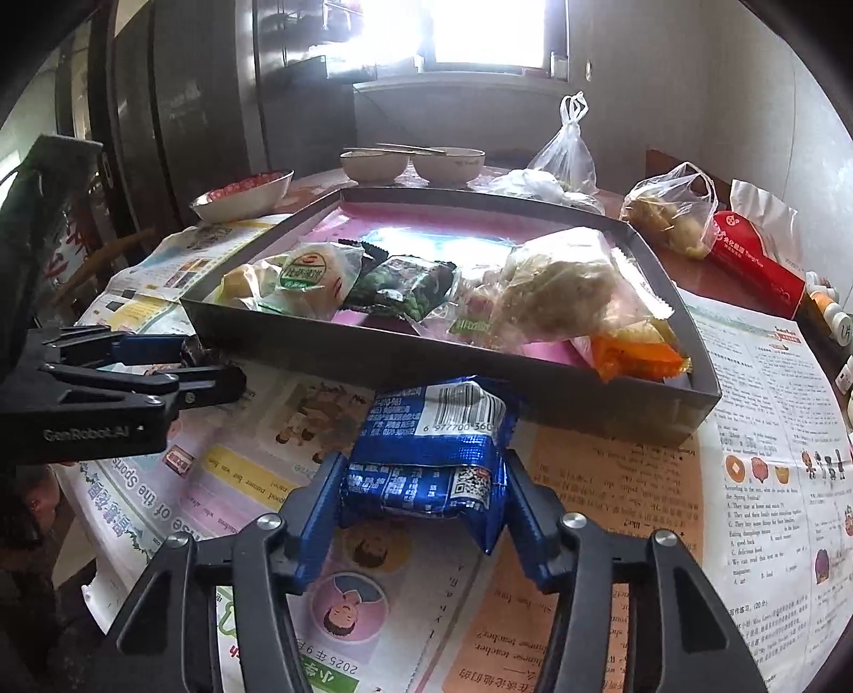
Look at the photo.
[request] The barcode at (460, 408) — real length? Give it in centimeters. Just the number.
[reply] 2.9
